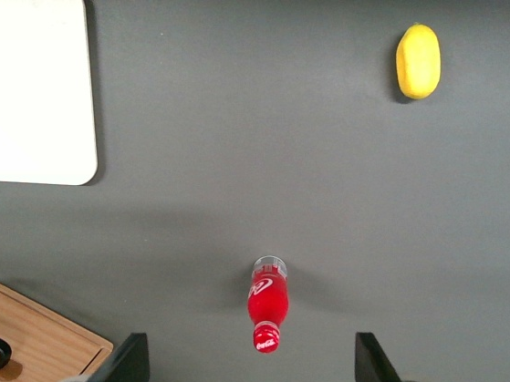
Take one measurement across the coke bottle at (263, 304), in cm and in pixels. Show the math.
Real span ~ 5.1 cm
Opposite edges: (247, 304), (288, 304)
Span in the image = 288 - 247 = 41 px
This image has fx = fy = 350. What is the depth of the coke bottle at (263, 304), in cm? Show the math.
Depth = focal length * real span / span in the image = 350 * 5.1 / 41 = 43.5 cm
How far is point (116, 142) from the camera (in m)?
0.496
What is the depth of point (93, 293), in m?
0.560
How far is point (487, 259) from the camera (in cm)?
53.9
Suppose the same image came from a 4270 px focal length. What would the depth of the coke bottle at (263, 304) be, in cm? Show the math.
Depth = focal length * real span / span in the image = 4270 * 5.1 / 41 = 531.1 cm
